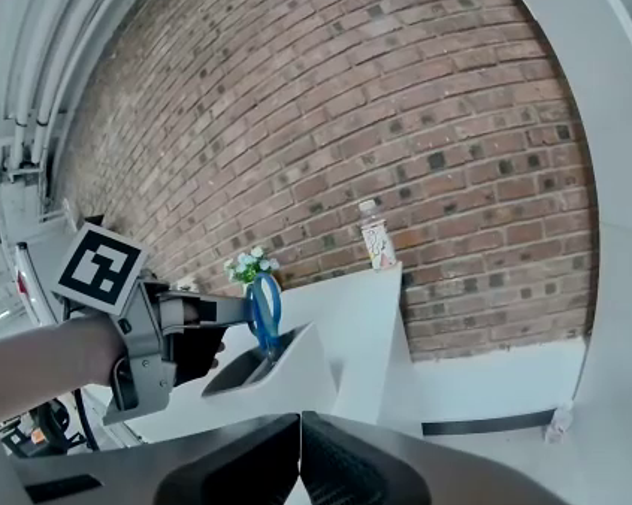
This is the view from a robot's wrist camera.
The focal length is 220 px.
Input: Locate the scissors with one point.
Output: 263,311
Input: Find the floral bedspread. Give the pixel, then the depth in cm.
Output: can't see any floral bedspread
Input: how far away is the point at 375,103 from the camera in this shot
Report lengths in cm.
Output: around 57 centimeters
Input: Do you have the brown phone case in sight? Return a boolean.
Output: false
